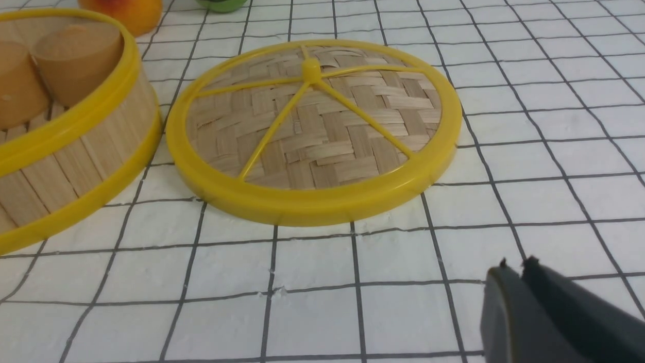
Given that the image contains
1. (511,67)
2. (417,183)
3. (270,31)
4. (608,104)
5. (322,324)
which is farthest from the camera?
(270,31)

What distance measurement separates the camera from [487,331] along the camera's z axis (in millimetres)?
117

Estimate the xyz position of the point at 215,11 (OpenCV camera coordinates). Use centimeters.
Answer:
(-12.4, -19.7, 54.6)

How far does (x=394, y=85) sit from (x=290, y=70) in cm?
8.3

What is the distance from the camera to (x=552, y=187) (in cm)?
30.4

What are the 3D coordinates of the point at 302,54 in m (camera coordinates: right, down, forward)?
(-0.017, -0.109, 0.402)

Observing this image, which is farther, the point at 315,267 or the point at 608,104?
the point at 608,104

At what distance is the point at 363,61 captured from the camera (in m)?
0.39

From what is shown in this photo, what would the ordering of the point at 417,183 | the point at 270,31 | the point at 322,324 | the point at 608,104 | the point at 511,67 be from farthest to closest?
the point at 270,31
the point at 511,67
the point at 608,104
the point at 417,183
the point at 322,324

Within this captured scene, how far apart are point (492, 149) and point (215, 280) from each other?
0.691 ft

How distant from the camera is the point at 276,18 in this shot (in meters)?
0.52

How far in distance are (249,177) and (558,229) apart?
0.19m

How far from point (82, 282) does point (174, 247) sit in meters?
0.05

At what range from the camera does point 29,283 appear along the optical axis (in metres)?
0.27

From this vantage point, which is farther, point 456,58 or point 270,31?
point 270,31

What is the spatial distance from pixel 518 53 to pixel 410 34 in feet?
0.34

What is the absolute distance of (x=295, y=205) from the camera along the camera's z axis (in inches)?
11.17

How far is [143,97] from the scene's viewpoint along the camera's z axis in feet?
1.13

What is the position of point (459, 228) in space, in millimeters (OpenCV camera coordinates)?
(83, 29, 283)

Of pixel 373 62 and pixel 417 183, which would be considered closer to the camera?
pixel 417 183

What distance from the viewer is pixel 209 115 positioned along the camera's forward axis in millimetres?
350

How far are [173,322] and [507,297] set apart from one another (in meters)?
0.19

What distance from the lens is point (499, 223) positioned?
0.28 m
